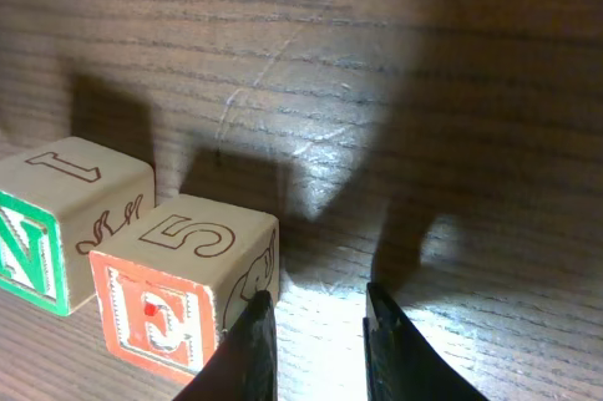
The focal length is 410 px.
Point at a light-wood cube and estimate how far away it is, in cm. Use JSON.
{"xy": [51, 199], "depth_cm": 8.6}
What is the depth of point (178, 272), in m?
0.078
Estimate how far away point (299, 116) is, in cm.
8.9
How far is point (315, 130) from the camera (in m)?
0.089
